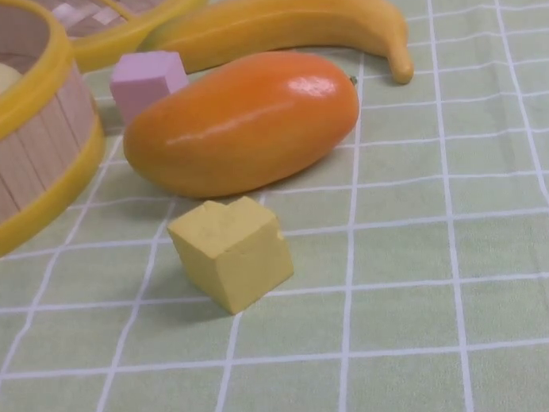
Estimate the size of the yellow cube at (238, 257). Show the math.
Physical size ≈ 5.0 cm
Endpoints: (206, 201), (261, 297)
Apparent size = √((261 - 206)² + (297 - 201)²) = 111 px
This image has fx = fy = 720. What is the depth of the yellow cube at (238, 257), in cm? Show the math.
Distance from the camera = focal length × physical size / apparent size = 720 × 5.0 / 111 = 32.4 cm
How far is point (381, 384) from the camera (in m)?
0.28
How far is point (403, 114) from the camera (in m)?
0.43
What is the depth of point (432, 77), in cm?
45.7
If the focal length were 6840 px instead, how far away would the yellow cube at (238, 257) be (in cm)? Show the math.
Distance from the camera = focal length × physical size / apparent size = 6840 × 5.0 / 111 = 308.1 cm
